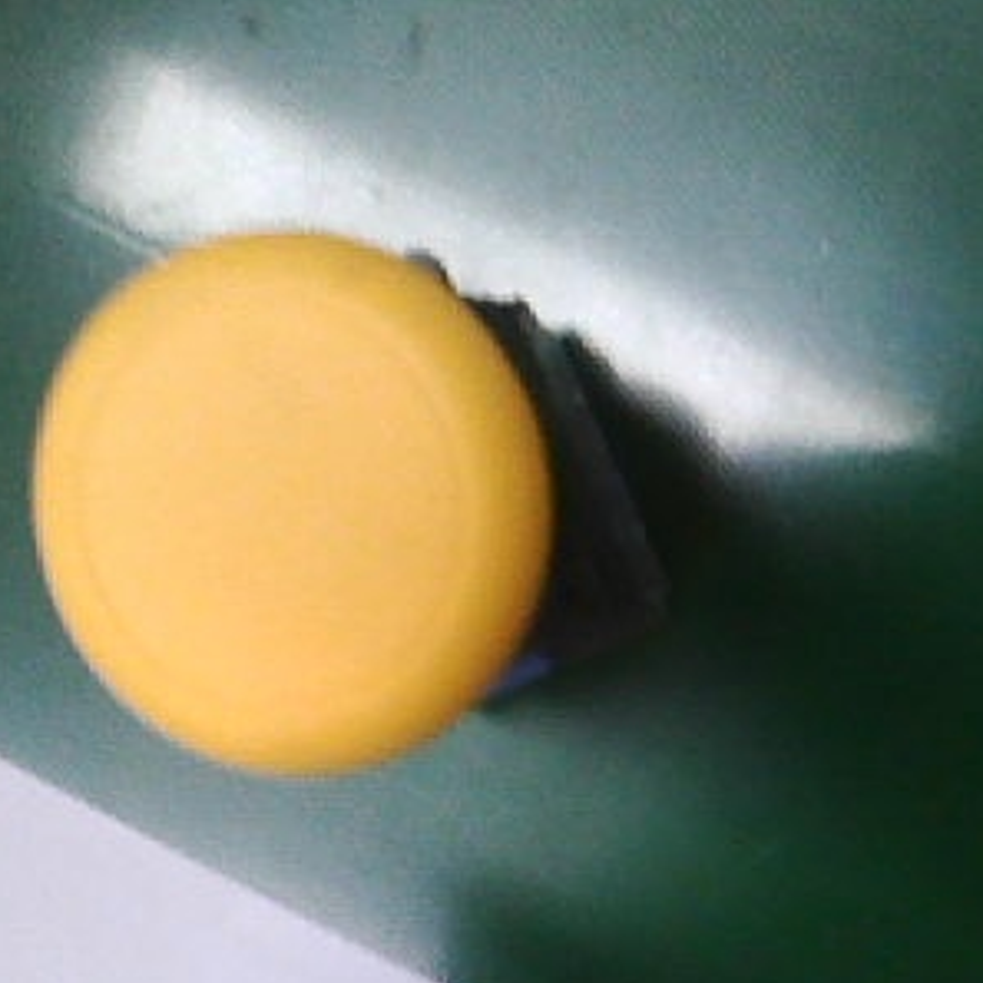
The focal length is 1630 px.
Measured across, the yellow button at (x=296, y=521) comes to 4 cm.
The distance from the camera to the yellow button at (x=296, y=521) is 12 cm.
